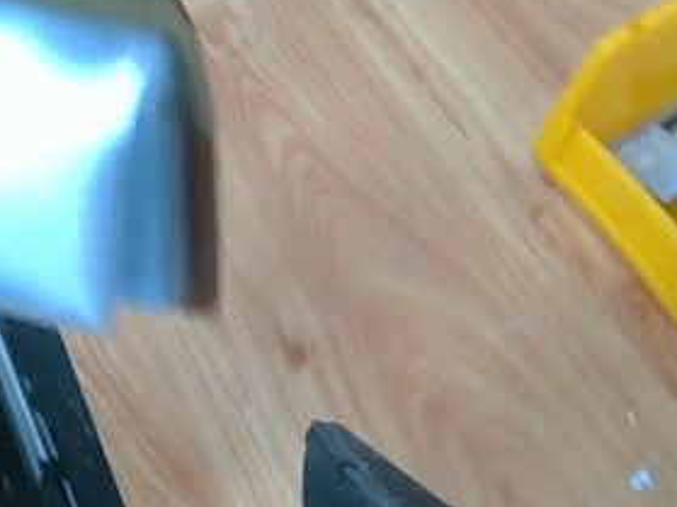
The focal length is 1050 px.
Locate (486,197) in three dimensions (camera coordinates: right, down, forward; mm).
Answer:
(73, -28, 571)

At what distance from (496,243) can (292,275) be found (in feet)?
0.347

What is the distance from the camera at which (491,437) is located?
510mm

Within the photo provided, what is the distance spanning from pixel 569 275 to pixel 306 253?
5.24 inches

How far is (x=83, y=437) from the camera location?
0.556 metres

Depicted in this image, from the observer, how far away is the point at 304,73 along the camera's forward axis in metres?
0.637

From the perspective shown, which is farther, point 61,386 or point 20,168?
point 61,386

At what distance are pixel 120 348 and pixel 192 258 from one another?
0.362 meters

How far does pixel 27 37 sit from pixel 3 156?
0.078ft

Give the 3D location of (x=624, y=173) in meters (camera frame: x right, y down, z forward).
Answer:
(0.126, -0.035, 0.511)

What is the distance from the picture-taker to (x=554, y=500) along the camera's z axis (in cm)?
49.1

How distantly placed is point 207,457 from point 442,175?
19.6 cm

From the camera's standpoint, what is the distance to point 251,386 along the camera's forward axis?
0.547m

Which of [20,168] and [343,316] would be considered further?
[343,316]

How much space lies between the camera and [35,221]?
0.196m

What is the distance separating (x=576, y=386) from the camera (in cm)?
51.5

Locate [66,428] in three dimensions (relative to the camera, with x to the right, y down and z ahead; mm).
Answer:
(-151, 97, 561)

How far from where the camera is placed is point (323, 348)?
0.549 metres

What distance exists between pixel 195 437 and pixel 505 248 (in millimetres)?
185

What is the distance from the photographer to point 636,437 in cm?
49.8
